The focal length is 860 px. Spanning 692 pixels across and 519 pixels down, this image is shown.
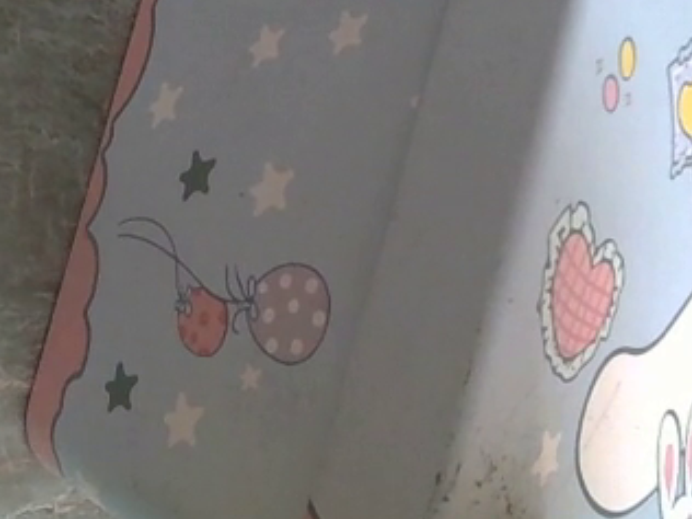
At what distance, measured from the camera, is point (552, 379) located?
9.0 centimetres

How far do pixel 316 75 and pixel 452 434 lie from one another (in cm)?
4.4

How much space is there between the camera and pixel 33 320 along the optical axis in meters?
0.126

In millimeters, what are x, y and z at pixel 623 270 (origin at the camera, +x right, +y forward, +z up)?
(30, 97, -1)

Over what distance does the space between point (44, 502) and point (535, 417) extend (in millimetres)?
83

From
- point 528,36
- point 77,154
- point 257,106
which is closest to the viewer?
point 528,36

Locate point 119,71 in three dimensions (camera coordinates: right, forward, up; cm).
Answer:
(-3.5, 12.9, 2.9)

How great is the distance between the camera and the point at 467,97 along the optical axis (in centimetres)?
8.6

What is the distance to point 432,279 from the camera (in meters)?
0.084

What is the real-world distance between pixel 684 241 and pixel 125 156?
0.244 feet

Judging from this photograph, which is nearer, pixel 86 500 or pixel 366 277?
pixel 366 277

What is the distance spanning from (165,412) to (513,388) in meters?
0.044

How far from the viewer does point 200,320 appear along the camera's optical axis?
10.5 centimetres

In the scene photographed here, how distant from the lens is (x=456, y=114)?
0.283 ft

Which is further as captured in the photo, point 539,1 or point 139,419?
point 139,419

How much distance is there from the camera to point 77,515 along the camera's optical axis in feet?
0.453

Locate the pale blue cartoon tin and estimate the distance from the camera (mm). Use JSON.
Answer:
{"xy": [439, 165], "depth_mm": 86}

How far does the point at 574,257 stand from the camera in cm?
8.9
